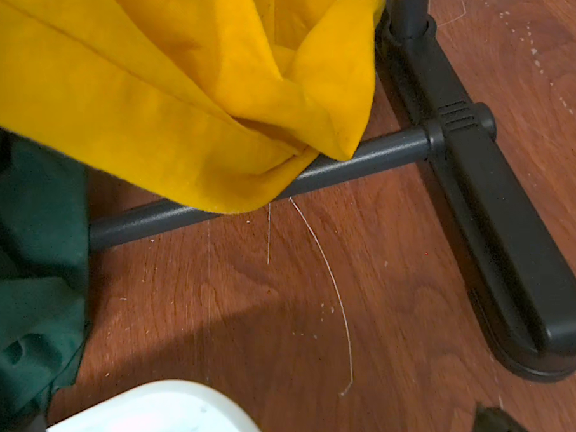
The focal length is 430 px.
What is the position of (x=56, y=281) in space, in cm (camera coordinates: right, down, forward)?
(-12.7, 3.3, 23.0)

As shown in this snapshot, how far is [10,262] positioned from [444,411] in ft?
0.793

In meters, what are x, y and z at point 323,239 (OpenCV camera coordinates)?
(0.020, 0.012, 0.259)

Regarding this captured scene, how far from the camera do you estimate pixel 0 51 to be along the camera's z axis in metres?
0.074

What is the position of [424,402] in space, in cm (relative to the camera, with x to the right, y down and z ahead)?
(6.3, 8.1, 21.0)

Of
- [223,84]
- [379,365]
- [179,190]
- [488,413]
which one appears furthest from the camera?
[379,365]

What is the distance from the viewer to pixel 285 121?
0.581ft

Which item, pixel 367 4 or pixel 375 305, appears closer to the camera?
pixel 375 305

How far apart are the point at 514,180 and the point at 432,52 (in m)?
0.097

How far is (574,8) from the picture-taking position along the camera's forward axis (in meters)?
0.307

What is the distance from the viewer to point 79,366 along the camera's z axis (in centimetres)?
25.1

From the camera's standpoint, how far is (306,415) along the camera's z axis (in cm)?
21.8

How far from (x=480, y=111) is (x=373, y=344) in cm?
13.1

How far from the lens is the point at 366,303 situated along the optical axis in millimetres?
237

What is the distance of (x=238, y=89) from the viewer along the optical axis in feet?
0.528

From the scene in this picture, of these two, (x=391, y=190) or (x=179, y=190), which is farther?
(x=391, y=190)

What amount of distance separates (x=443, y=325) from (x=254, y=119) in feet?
0.451

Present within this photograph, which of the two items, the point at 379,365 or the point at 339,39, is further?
the point at 339,39

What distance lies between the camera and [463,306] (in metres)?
0.226

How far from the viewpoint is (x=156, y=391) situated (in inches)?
6.74

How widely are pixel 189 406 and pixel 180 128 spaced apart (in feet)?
0.381

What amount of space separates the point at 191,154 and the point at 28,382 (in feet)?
0.629

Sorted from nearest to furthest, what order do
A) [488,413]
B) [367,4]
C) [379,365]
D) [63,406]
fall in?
[488,413]
[379,365]
[63,406]
[367,4]
